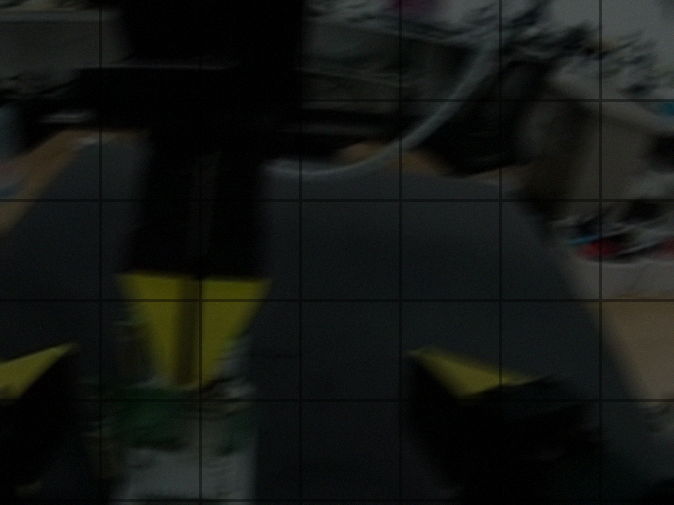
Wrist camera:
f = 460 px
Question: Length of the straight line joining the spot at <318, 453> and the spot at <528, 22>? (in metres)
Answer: Somewhere around 2.2 m.

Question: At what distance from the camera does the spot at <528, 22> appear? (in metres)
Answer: Its depth is about 1.9 m.

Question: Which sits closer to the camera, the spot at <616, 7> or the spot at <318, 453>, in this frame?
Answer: The spot at <318, 453> is nearer the lens.

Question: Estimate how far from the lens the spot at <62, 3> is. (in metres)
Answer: 2.0 m or so.

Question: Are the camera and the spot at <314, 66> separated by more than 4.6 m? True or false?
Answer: false

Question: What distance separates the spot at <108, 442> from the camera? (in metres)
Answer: Roughly 0.2 m from the viewpoint.

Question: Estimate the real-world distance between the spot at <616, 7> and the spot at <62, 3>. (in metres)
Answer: The distance is about 3.7 m.

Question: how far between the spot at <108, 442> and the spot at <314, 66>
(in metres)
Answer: Roughly 2.6 m.

